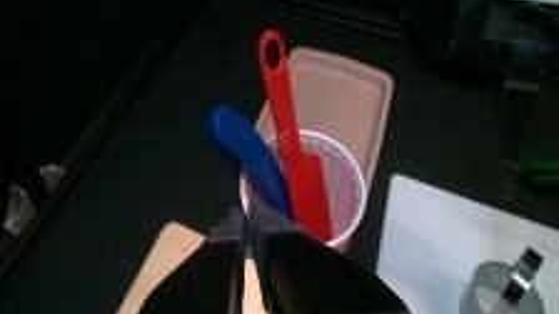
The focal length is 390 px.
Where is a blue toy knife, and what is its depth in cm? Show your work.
Pixel: (240, 145)
Endpoints: (211, 110), (288, 195)
Apparent span = sqrt((288 - 211)**2 + (195 - 110)**2) = 115 px
Actual span ~ 9.1 cm
Distance from the camera = focal length * actual span / apparent span = 390 * 9.1 / 115 = 30.9 cm
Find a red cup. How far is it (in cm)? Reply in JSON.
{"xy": [328, 198], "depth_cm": 35.0}
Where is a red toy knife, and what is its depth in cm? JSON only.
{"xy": [283, 110], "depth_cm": 31.4}
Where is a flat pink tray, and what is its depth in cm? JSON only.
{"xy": [350, 90], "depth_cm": 53.6}
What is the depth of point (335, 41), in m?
0.602
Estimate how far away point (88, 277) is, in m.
0.394
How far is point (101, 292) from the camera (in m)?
0.385
